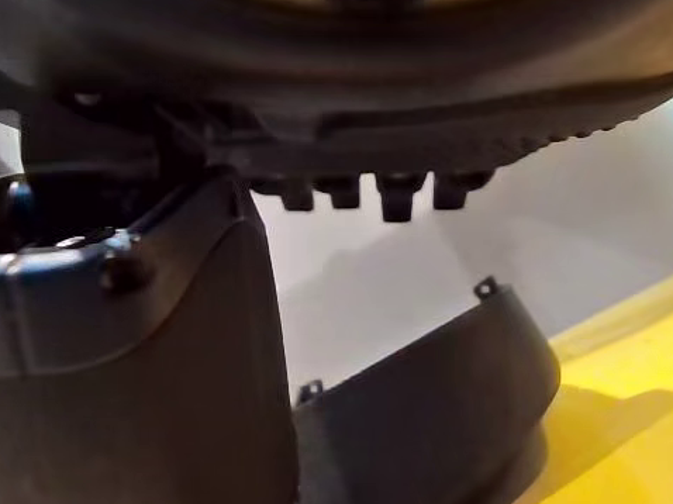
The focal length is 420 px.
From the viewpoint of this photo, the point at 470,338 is 14.1 cm away.
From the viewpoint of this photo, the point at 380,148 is 6.8 cm away.
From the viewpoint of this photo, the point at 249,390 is 6.5 cm away.
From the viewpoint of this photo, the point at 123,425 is 5.1 cm away.
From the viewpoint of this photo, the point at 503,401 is 12.9 cm away.
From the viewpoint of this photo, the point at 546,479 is 14.1 cm away.
